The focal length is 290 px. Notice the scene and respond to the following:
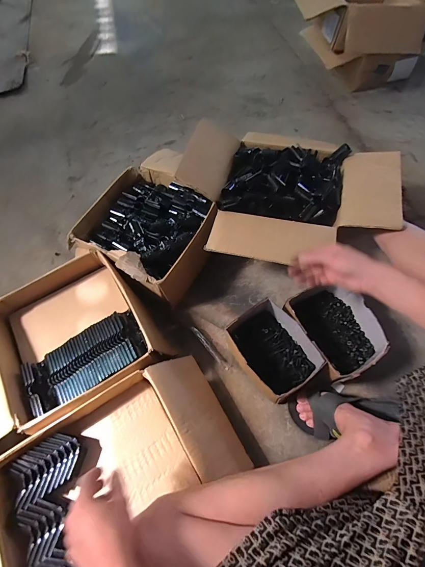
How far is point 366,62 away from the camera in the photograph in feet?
3.505

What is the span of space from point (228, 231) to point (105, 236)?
0.350 meters

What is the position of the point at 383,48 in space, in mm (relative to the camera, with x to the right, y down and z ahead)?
(706, -969, 1182)

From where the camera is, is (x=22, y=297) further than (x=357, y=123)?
No

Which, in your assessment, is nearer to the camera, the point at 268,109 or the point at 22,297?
the point at 22,297

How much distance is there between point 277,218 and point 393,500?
1.882 ft

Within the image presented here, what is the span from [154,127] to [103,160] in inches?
9.89

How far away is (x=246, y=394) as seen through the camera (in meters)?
0.667

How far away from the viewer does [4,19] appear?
5.314 feet

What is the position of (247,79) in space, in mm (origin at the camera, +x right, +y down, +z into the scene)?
(152, -877, 1234)

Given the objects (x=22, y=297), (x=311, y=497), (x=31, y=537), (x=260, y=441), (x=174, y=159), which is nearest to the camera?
(x=311, y=497)

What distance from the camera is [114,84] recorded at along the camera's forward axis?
128.4cm

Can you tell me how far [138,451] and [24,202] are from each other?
878 mm

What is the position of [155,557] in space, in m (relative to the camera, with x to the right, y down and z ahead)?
(-0.072, 0.344, 0.360)

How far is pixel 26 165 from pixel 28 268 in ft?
1.541

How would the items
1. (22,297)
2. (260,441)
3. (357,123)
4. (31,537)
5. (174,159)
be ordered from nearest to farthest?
(31,537) < (260,441) < (22,297) < (174,159) < (357,123)

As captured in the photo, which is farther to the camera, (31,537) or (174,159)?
(174,159)

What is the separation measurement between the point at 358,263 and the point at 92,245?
0.610 meters

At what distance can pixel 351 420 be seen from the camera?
514mm

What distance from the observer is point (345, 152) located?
2.608 feet

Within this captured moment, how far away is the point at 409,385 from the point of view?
524 millimetres

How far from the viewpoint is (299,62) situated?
122.8cm

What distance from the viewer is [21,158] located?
107.1 cm
